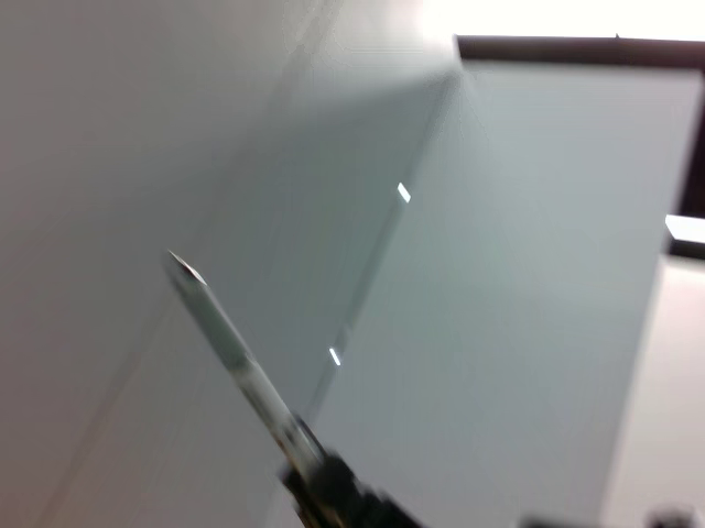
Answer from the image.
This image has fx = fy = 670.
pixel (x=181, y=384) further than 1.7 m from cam no
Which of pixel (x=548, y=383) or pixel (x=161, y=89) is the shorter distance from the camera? pixel (x=161, y=89)
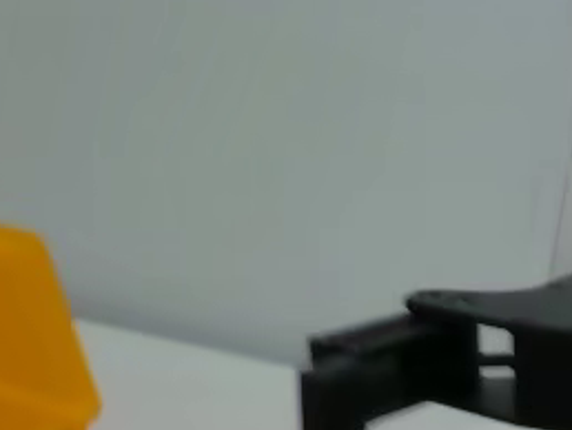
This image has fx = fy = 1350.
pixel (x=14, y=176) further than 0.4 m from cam yes
